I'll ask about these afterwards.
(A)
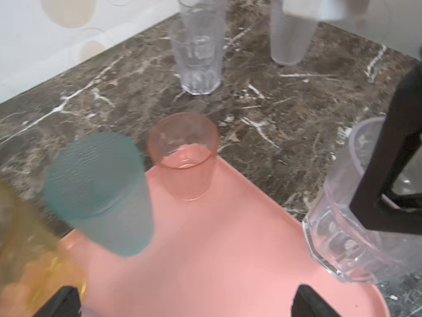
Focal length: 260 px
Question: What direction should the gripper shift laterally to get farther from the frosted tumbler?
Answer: right

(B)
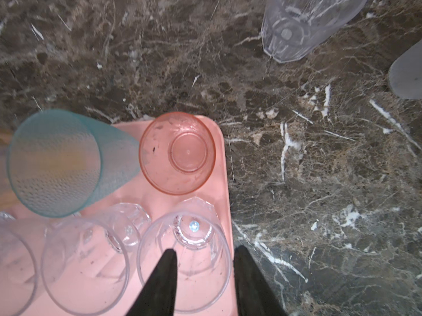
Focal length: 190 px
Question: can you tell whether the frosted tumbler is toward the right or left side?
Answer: left

